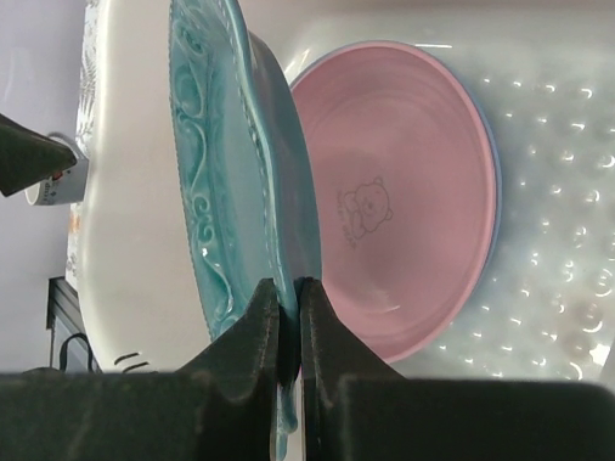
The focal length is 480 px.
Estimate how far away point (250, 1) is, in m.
0.32
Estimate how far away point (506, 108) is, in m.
0.26
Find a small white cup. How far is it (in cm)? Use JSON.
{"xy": [66, 186], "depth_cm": 61.3}
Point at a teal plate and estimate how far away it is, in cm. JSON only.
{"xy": [243, 163], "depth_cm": 16.9}
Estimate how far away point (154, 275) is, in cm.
35.5
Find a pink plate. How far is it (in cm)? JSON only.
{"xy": [400, 150], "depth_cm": 29.4}
